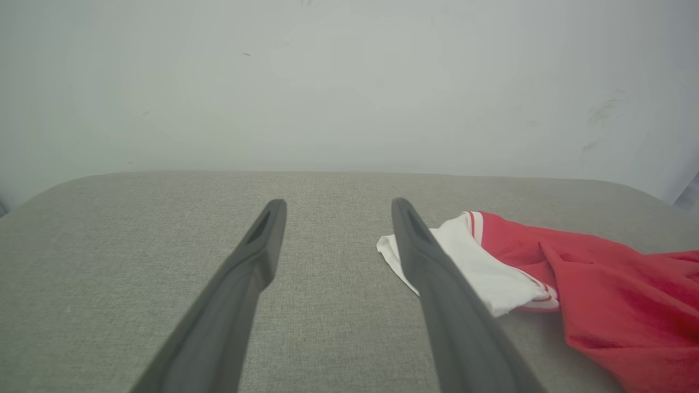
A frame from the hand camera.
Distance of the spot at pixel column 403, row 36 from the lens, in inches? I'd estimate 19.8 in.
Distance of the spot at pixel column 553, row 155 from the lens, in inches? I'd estimate 26.8 in.
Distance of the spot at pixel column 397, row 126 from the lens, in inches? I'd estimate 23.3 in.
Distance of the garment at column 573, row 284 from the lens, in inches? I'd estimate 7.7 in.
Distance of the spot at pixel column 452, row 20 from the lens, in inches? I'd estimate 19.6 in.
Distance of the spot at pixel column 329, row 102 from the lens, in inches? I'd estimate 21.6 in.
